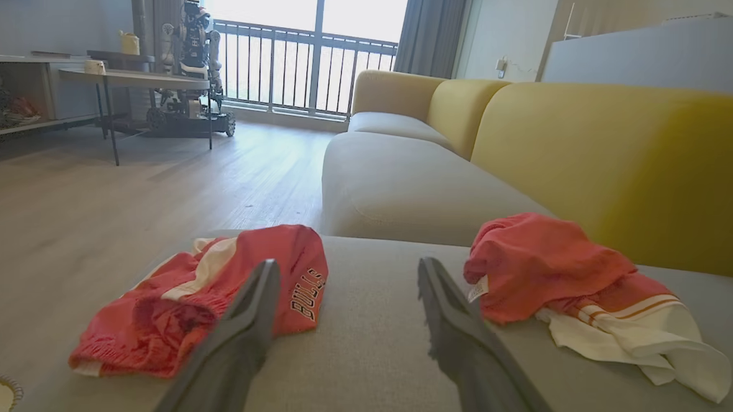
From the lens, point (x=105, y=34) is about 2.81 m away.
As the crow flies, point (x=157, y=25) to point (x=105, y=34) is 0.54 m.
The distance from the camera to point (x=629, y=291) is 0.38 m.
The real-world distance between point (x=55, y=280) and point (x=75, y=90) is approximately 1.83 m.
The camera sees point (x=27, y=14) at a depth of 2.11 m.
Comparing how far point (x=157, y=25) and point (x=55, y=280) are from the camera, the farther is point (x=157, y=25).
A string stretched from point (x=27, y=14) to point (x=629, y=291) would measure 3.26 m.
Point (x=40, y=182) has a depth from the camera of 1.55 m.
